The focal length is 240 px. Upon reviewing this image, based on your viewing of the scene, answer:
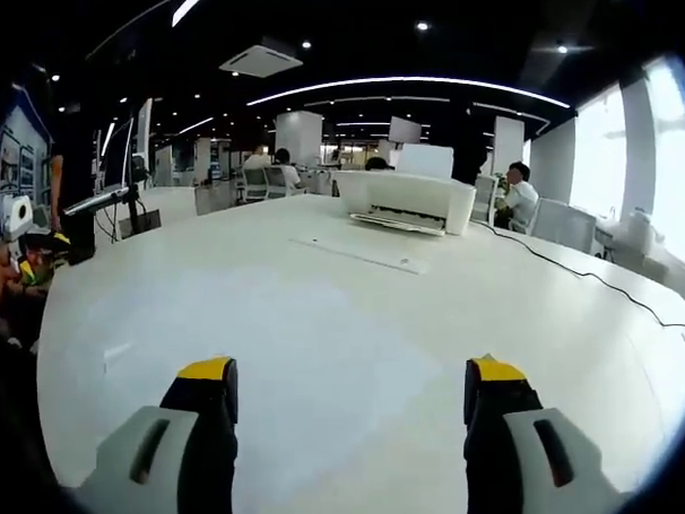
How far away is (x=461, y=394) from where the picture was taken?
158 millimetres

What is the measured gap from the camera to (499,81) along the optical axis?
2.259 meters

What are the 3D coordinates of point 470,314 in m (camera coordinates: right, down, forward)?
(0.163, 0.074, 0.268)

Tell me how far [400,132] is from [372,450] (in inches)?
124.67

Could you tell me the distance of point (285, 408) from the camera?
149 millimetres

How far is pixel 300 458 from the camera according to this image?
11.1 centimetres

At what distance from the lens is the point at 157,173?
9.385ft

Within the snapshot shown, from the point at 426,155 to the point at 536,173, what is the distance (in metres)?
4.968

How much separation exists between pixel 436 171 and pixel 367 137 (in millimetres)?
4618

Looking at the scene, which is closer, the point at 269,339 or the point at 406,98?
the point at 269,339

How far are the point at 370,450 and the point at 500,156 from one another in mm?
5262

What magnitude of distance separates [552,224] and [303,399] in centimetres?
170.6

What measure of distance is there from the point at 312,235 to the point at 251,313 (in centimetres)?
31.2

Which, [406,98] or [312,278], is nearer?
[312,278]

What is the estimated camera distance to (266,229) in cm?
58.6

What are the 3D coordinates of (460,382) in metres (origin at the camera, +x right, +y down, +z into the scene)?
(0.103, 0.111, 0.171)

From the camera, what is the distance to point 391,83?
3482mm

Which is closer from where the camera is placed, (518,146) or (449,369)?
(449,369)

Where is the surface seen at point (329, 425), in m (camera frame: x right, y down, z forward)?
(-0.010, 0.118, 0.138)

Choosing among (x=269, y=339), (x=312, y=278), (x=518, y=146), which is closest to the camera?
(x=269, y=339)

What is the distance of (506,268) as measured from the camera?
1.342 feet

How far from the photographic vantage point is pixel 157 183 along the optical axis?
2901 mm

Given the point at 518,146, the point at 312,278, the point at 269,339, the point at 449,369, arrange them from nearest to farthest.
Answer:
the point at 449,369
the point at 269,339
the point at 312,278
the point at 518,146
